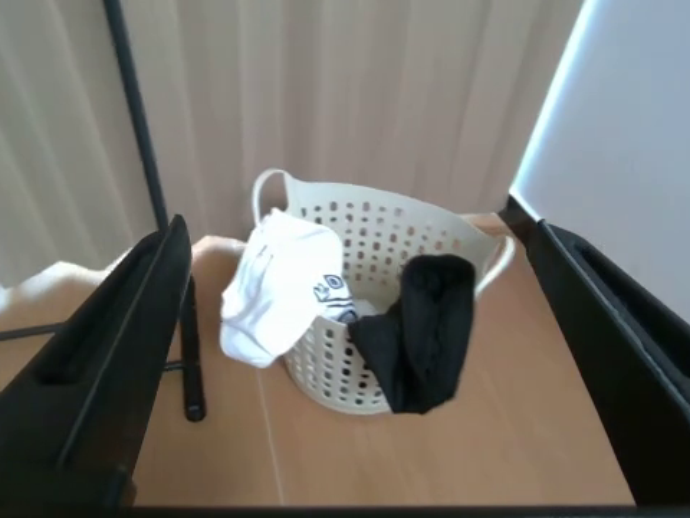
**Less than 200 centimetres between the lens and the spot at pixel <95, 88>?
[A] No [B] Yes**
B

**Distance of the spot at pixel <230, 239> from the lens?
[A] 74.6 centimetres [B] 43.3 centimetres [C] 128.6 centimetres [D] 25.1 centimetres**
C

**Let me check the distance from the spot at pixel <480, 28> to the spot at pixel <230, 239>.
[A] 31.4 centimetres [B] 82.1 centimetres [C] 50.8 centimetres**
B

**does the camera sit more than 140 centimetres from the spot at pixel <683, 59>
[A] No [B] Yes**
A

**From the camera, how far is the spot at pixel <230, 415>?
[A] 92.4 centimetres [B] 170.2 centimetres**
A

